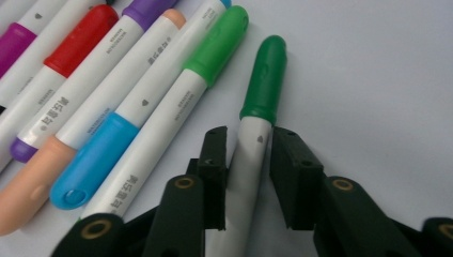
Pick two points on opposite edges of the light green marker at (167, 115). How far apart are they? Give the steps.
Real size ≈ 1.4 cm
Endpoints: (156, 108), (181, 125)
Size in pixels = √((181 − 156)² + (125 − 108)²) = 30 px
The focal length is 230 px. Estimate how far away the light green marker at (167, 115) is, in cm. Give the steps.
Distance = focal length × real size ÷ size in pixels = 230 × 1.4 ÷ 30 = 10.7 cm
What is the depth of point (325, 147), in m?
0.12
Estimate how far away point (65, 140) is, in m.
0.11
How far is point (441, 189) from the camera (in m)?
0.11
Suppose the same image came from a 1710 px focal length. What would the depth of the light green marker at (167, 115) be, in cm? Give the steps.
Distance = focal length × real size ÷ size in pixels = 1710 × 1.4 ÷ 30 = 79.8 cm
